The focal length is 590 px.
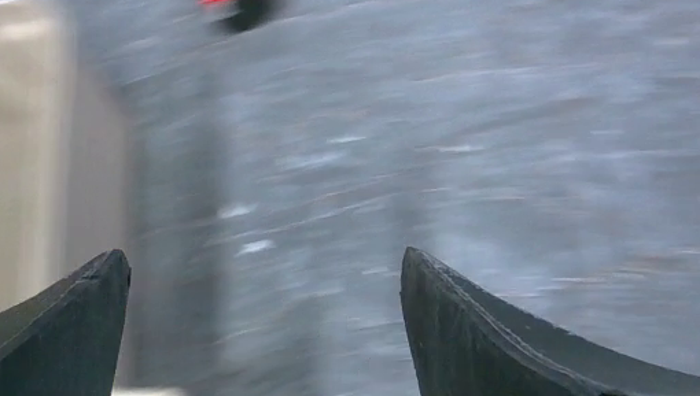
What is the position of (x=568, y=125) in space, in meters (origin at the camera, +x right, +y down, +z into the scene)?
(0.111, -0.038, 0.322)

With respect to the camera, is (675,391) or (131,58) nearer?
(675,391)

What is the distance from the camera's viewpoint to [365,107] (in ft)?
1.099

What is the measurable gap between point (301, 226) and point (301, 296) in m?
0.038

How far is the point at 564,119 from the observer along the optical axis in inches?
12.72

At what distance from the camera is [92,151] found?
27.1 centimetres

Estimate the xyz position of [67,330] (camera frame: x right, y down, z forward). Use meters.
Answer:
(-0.050, 0.024, 0.099)

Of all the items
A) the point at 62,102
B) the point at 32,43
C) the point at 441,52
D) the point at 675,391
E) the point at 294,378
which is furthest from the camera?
the point at 441,52

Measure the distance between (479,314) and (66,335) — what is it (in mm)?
71

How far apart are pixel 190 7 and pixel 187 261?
161 mm

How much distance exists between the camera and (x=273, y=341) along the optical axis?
0.308 m

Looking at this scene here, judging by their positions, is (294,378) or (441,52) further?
(441,52)

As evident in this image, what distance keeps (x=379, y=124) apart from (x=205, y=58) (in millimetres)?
115

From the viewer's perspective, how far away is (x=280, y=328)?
1.015ft

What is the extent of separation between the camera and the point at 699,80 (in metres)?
0.322

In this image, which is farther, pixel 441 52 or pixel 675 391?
pixel 441 52

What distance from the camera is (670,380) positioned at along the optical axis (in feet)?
0.251

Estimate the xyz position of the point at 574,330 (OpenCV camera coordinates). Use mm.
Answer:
(105, 63, 298)

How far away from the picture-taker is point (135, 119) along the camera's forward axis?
0.347 metres

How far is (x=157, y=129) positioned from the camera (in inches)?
13.55

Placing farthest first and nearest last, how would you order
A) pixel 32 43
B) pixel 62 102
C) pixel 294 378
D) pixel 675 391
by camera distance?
pixel 294 378
pixel 32 43
pixel 62 102
pixel 675 391

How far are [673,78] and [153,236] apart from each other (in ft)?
0.942

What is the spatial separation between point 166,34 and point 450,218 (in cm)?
20.5
